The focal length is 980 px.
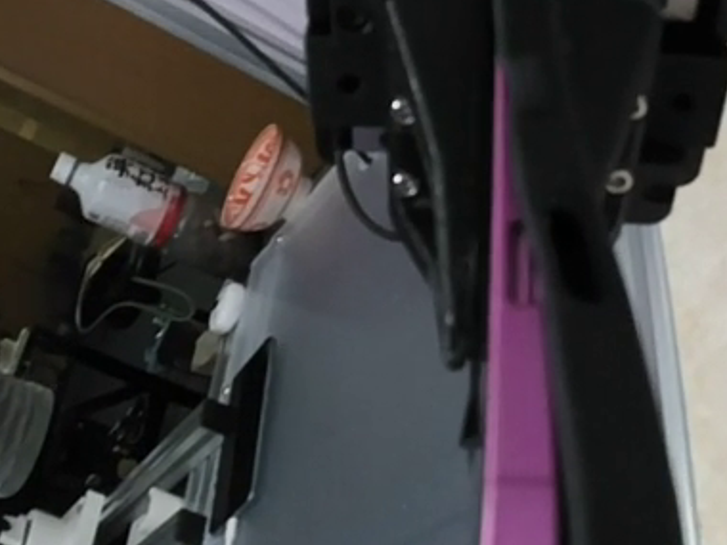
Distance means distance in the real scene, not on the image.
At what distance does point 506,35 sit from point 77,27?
1601 millimetres

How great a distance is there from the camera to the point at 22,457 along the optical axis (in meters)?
2.793

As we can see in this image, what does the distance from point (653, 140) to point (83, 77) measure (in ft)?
5.137

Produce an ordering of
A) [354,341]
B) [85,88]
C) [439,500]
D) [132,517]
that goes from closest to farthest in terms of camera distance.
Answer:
[439,500]
[354,341]
[132,517]
[85,88]

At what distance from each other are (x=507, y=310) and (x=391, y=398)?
0.491 meters

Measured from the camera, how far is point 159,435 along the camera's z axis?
367.5 centimetres

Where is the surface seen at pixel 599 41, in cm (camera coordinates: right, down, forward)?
(4.7, -4.5, 18.6)

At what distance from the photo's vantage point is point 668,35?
0.218 meters

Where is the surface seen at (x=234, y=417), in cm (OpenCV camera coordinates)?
(-11.1, 12.5, 83.2)

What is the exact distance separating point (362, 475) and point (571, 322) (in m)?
0.497

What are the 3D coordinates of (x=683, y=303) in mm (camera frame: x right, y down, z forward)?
(135, 13, 402)

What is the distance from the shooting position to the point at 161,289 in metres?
3.534

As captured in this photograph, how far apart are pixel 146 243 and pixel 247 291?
0.121 m

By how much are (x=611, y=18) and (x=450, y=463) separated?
13.94 inches

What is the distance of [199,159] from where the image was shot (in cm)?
171.5

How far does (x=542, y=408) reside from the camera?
0.337 feet

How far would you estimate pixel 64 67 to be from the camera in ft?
5.403

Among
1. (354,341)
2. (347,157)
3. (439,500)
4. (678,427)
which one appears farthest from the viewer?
(347,157)

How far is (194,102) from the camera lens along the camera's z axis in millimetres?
1677

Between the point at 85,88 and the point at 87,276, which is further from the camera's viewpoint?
the point at 87,276

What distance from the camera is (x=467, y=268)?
16.9 cm
